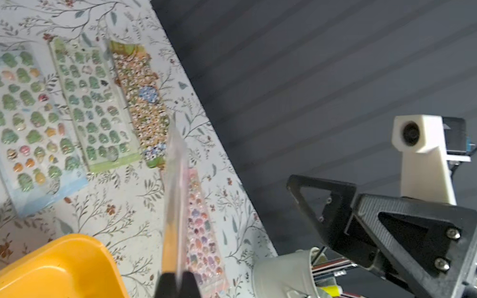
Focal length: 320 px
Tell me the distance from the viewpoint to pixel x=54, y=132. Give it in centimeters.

37.0 cm

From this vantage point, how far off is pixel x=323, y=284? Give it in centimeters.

64.2 cm

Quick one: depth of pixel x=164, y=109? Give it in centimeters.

57.7 cm

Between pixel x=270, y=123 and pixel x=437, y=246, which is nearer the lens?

pixel x=437, y=246

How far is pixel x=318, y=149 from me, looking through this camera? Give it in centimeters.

68.5 cm

